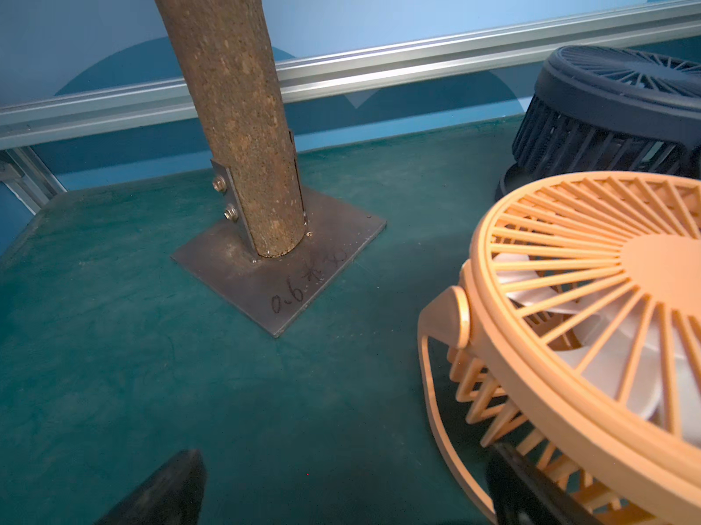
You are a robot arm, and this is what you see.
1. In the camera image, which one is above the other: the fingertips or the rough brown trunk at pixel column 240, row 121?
the rough brown trunk at pixel column 240, row 121
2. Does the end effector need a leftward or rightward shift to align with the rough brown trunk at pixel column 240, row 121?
left
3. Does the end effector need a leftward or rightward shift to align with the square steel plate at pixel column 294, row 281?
left
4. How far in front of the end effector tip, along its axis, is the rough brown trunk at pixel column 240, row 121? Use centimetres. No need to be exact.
13 cm
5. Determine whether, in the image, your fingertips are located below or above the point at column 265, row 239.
below
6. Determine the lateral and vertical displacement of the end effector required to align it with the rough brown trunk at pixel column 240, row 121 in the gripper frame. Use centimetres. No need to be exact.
left 6 cm, up 9 cm
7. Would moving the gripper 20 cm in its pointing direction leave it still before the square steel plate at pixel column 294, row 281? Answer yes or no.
no
